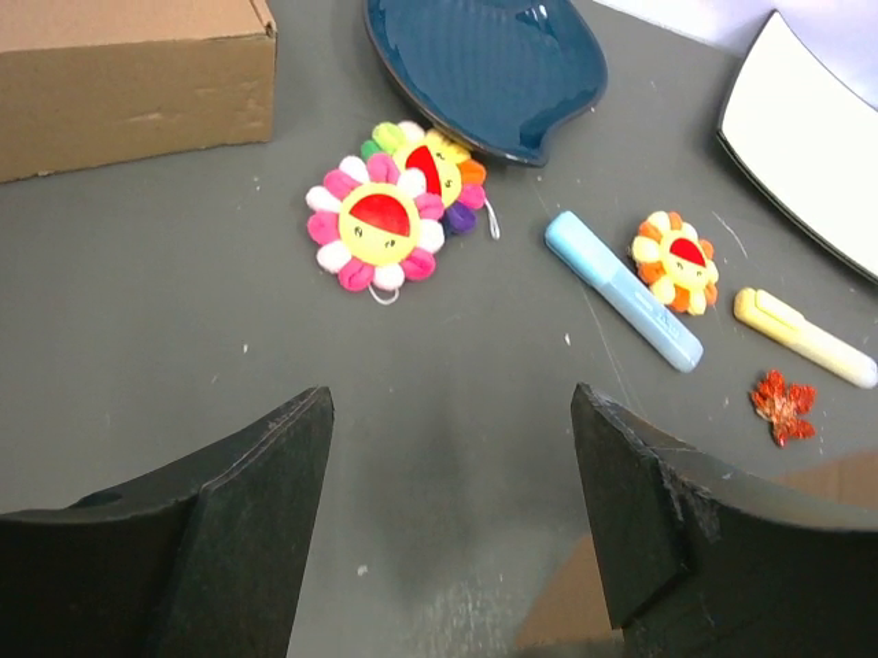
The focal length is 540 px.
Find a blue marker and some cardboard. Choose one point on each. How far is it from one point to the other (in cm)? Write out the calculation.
Blue marker: pixel (571, 240), depth ≈ 30.4 cm
Cardboard: pixel (111, 81), depth ≈ 20.7 cm
Offset across the image ≈ 20.7 cm
Depth offset = 30.4 − 20.7 = 9.7 cm
Total distance = √(offset across the image² + depth offset²) = √(20.7² + 9.7²) = 22.9 cm
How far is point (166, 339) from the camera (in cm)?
22.5
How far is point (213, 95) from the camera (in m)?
0.235
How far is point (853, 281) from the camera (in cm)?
41.8
